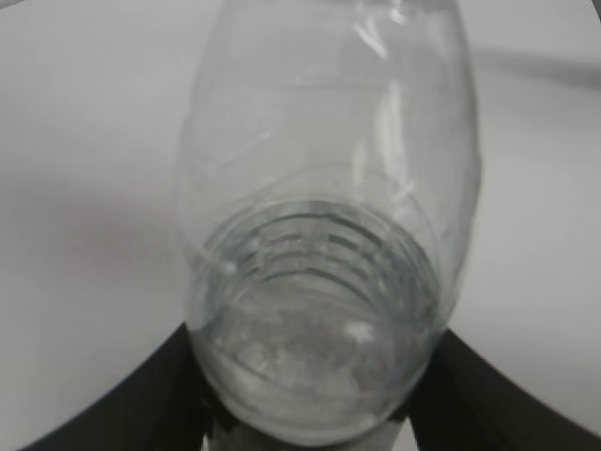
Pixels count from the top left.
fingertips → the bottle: 14.5 cm
